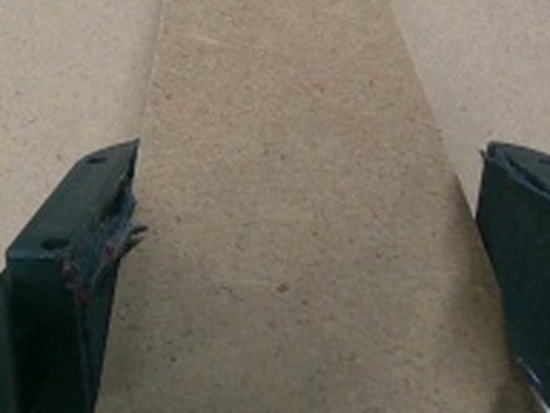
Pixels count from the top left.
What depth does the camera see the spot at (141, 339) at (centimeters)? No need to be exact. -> 8 centimeters or so.
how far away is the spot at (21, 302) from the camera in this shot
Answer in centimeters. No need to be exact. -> Roughly 7 centimeters.
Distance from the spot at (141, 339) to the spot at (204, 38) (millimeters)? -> Roughly 54 millimeters.
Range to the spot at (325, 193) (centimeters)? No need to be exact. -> I'd estimate 9 centimeters.
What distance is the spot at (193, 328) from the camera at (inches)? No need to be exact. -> 3 inches from the camera.
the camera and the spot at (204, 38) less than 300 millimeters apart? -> yes
